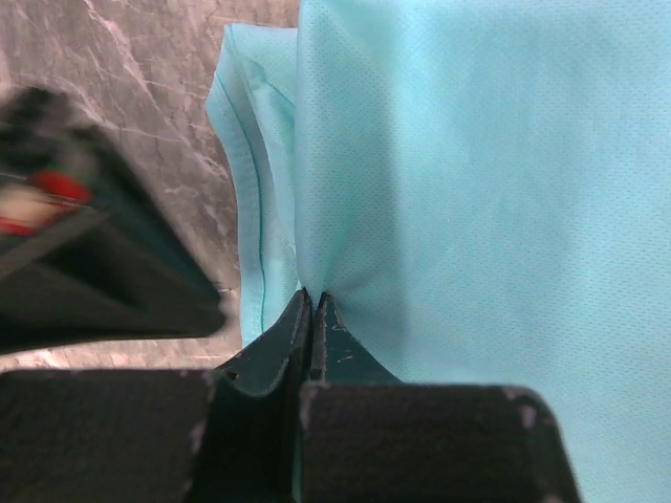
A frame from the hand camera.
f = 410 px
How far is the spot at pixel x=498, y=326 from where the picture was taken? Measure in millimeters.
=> Roughly 155 millimeters.
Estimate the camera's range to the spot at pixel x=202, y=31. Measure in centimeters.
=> Approximately 19.5 centimeters.
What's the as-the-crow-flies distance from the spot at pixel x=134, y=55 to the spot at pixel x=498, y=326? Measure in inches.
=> Straight line: 8.4 inches.
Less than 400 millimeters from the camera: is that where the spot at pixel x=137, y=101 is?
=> Yes.
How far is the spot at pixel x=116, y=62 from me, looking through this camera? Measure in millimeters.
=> It's about 209 millimeters away.
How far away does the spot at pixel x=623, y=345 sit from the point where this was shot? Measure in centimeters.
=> That's 14.5 centimeters.
